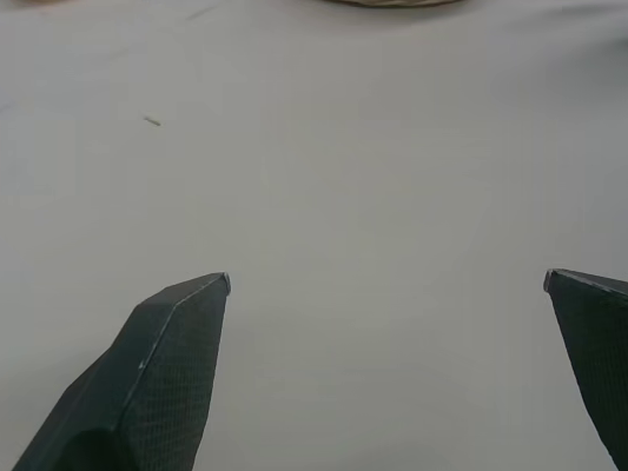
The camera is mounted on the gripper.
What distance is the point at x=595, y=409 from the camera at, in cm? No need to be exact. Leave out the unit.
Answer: 8
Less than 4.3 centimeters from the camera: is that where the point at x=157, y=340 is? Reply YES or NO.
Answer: NO
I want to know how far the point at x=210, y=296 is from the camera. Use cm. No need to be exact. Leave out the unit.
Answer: 9
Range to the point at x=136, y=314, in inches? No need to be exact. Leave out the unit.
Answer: 3
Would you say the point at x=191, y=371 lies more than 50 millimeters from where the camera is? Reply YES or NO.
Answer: YES
